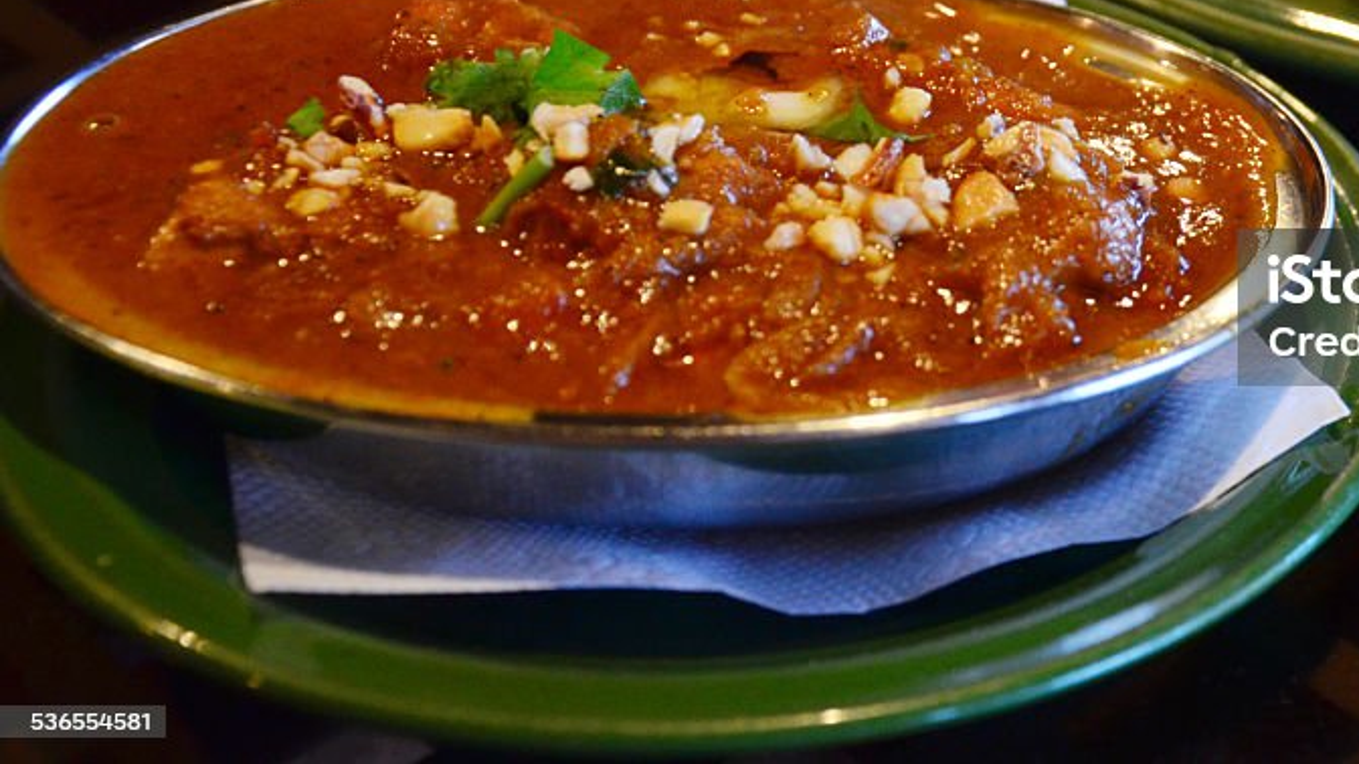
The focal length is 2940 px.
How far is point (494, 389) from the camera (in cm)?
39.6
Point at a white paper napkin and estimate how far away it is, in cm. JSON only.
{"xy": [777, 564], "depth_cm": 41.1}
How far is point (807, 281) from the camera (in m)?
0.411
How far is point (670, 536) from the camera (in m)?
0.412
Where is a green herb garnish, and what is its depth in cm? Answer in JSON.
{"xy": [534, 81], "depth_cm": 43.7}
